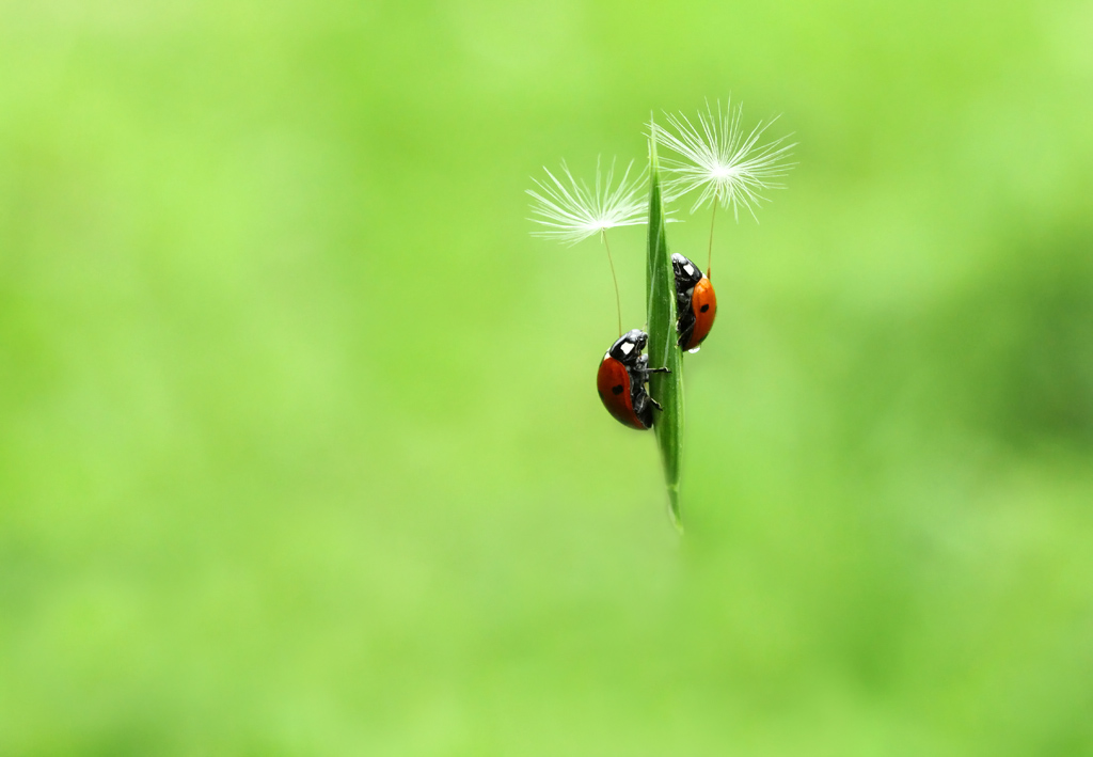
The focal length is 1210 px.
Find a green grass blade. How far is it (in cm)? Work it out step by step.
Pixel: (665, 345)
Endpoints: (654, 131), (681, 529)
Apparent span = sqrt((681 - 654)**2 + (529 - 131)**2) = 399 px
True span ~ 2.5 cm
Distance from the camera = focal length * true span / apparent span = 1210 * 2.5 / 399 = 7.6 cm
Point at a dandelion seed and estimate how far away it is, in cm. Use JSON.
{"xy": [588, 210], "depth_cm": 9.5}
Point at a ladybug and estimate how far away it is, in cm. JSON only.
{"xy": [628, 381], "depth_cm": 8.9}
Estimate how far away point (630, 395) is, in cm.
8.9
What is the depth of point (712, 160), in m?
0.093
